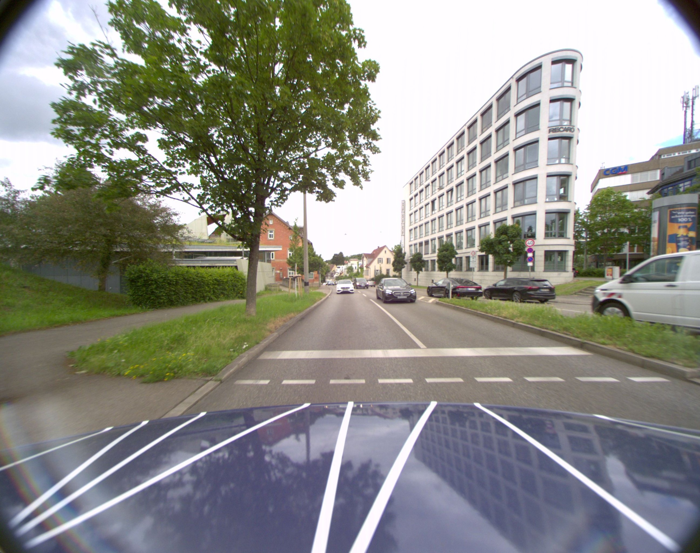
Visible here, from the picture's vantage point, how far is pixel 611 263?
65.0 inches

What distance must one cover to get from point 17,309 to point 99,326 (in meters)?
2.62

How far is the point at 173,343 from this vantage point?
5.16 m

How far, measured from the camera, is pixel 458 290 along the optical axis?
15.0 meters

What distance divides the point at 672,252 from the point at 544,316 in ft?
23.8

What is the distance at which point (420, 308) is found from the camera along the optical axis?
12440 millimetres

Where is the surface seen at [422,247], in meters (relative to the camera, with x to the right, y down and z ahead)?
(13.92, -6.30, 48.34)

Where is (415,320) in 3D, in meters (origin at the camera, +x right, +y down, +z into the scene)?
(2.36, 1.53, 9.02)

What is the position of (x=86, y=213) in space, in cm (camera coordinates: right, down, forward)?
(-996, -245, 926)

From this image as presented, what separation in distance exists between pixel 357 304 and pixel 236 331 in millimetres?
9045

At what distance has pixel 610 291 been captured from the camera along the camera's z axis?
5.43ft

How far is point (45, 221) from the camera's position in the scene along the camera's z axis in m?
8.70

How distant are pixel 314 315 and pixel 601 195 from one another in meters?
56.0

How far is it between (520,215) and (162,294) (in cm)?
2944

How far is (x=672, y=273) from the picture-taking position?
1288 mm

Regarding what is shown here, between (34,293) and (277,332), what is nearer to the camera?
(277,332)

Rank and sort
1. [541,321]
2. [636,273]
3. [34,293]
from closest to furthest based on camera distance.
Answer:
1. [636,273]
2. [541,321]
3. [34,293]

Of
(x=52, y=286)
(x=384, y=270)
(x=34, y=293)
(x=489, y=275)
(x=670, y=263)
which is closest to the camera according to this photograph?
(x=670, y=263)

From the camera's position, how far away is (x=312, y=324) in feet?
28.5

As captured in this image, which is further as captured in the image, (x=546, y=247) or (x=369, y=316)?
(x=546, y=247)

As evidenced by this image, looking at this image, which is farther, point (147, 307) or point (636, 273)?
point (147, 307)

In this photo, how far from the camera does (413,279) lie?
5231cm

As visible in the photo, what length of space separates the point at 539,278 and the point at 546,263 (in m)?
1.51
